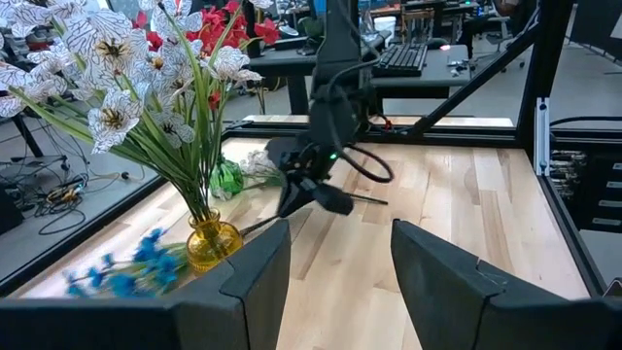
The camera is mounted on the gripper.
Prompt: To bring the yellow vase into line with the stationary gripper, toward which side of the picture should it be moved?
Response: right

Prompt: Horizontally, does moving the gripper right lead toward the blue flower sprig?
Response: no

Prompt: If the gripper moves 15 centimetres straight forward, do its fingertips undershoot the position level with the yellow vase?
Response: yes

